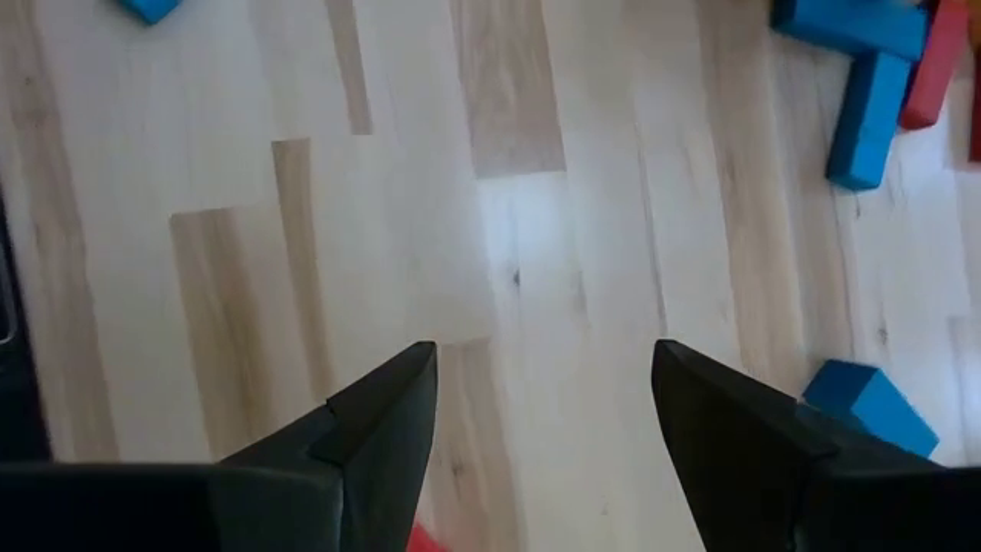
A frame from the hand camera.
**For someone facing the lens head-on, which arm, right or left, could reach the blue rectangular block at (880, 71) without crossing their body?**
left

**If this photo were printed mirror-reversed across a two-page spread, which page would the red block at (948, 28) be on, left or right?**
left

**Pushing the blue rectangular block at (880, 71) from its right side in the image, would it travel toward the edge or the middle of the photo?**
the middle

